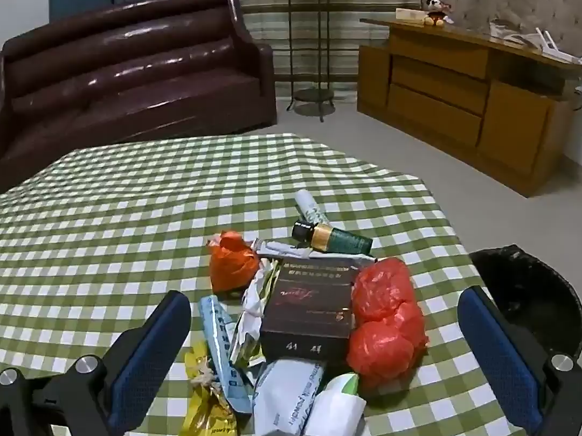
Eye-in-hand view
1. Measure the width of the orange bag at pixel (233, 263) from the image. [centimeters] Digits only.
4
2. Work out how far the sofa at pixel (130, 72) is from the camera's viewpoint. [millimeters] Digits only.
1633
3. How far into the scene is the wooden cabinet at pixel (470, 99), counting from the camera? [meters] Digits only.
1.35
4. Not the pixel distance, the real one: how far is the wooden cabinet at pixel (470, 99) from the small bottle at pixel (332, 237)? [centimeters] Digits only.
138
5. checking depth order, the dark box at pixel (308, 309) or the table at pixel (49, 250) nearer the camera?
dark box
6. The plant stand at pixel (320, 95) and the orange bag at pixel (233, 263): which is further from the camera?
plant stand
